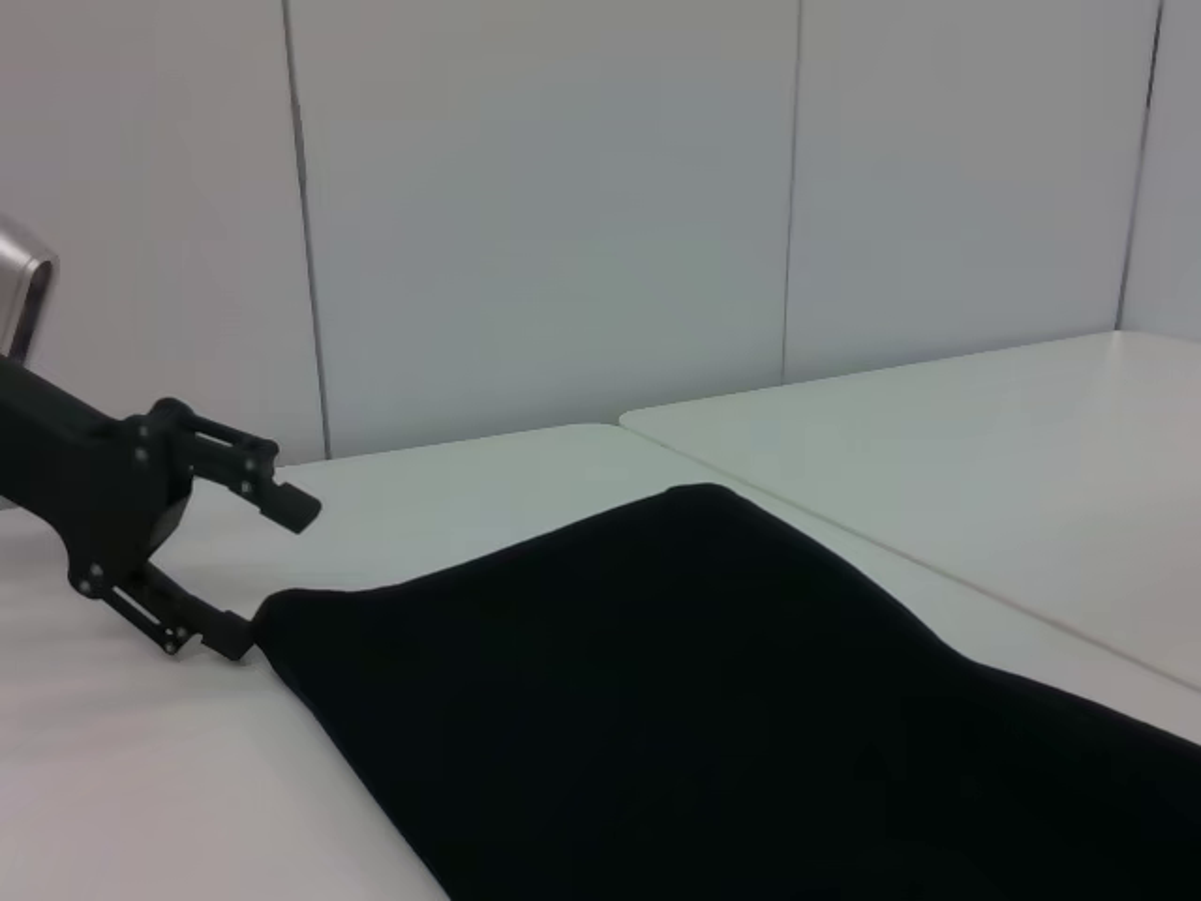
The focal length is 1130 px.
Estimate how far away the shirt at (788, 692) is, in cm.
44.6
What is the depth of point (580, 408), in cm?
88.8
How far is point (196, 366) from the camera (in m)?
0.74
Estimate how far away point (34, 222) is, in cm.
67.3
